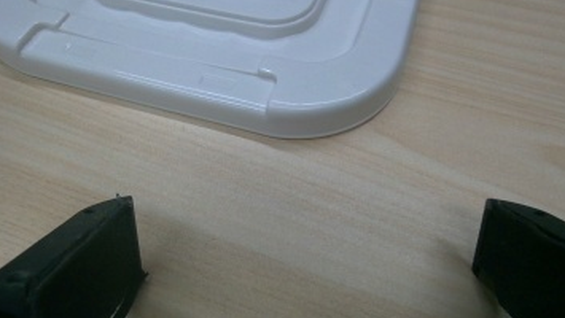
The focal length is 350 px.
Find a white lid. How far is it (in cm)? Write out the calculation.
Location: (276, 65)
Edge pixels: (11, 66), (401, 66)
Apparent size = 401 - 11 = 390 px
Real size: about 14.2 cm
Depth = focal length * real size / apparent size = 350 * 14.2 / 390 = 12.7 cm
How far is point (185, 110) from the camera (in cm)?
11.9
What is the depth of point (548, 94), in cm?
12.5
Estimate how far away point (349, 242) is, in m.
0.10
